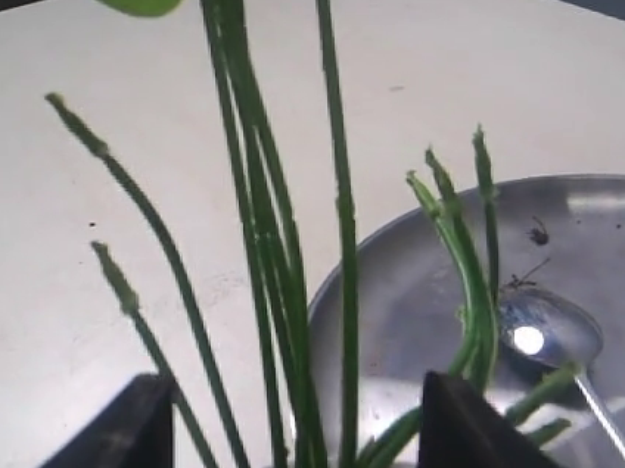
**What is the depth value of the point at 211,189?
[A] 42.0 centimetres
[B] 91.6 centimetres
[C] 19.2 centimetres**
[A] 42.0 centimetres

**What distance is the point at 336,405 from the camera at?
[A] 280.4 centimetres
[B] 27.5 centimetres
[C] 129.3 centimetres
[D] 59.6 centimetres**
[B] 27.5 centimetres

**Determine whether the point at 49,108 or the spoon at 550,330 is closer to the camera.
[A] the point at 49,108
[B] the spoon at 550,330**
[B] the spoon at 550,330

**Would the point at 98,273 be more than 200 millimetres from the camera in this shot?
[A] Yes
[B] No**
[A] Yes

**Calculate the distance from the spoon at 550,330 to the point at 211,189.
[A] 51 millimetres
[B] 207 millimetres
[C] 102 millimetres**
[B] 207 millimetres

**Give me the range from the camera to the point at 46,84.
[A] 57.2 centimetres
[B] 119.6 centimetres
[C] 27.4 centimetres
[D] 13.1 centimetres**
[A] 57.2 centimetres

